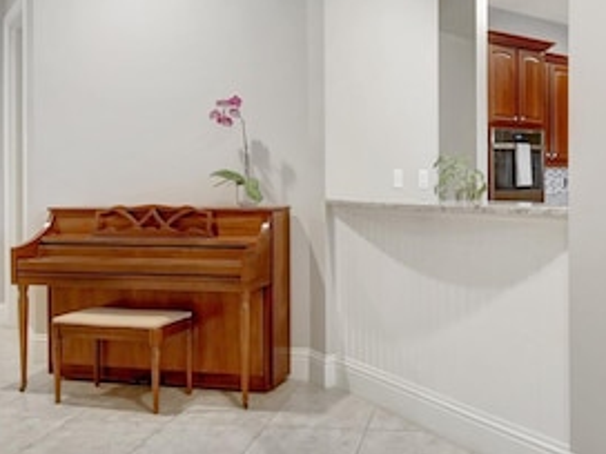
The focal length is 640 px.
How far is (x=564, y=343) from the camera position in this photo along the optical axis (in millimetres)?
2193

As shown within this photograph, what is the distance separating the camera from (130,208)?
148 inches

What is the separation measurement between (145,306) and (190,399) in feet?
1.87

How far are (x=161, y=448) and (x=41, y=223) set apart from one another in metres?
1.94

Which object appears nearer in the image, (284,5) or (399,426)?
(399,426)

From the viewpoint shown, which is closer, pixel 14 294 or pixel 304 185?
pixel 304 185

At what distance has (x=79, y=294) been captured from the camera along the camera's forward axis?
12.7ft

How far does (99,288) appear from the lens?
362 cm

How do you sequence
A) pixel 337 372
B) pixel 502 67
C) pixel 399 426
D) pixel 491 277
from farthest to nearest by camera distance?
pixel 502 67 > pixel 337 372 > pixel 399 426 > pixel 491 277

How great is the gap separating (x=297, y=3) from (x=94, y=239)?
167 centimetres

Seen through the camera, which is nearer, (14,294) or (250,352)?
(250,352)

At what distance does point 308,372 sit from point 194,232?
3.26 feet

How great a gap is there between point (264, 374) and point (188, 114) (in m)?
1.56

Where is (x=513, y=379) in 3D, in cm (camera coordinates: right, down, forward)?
(83, 59, 242)

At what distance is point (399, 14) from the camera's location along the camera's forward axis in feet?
11.9

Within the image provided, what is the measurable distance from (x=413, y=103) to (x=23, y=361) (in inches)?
101

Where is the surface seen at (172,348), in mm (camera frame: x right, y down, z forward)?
(-671, 643, 3661)

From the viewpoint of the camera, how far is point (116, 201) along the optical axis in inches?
160

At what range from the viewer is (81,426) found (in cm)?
318

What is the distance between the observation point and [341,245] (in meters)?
3.44

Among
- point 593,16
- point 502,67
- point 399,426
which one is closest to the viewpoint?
point 593,16

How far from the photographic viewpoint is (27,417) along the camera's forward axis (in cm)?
335

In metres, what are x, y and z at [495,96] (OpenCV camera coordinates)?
(1.63, -1.10, 5.07)
